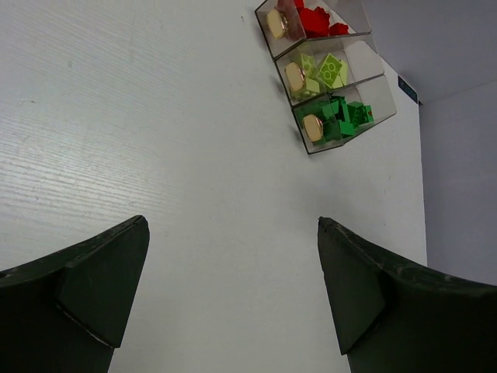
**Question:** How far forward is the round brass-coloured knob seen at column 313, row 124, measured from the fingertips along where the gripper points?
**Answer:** 27.4 centimetres

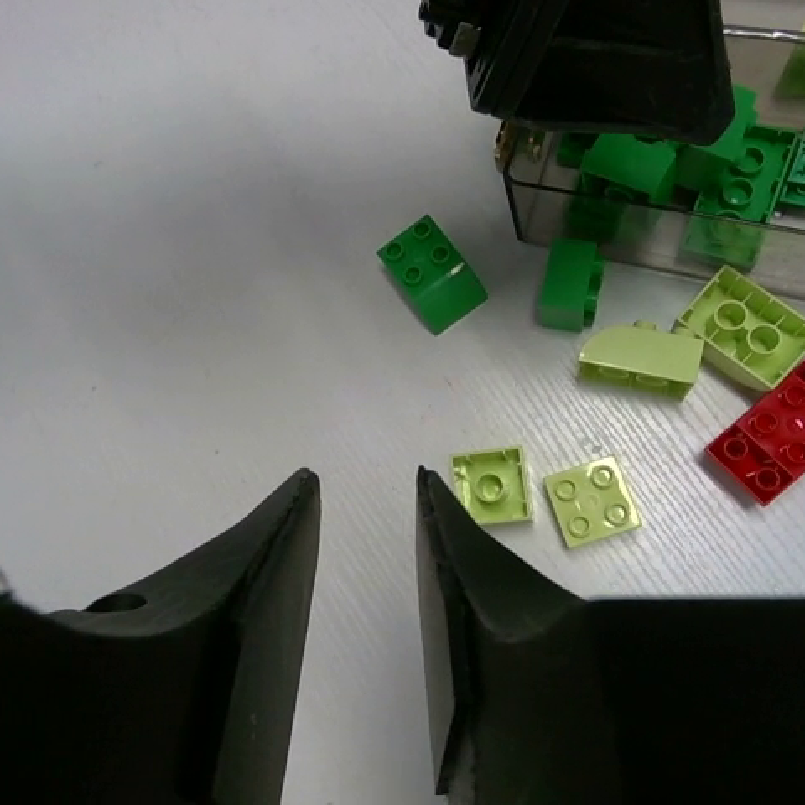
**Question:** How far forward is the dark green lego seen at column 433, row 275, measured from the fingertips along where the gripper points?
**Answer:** 16.6 centimetres

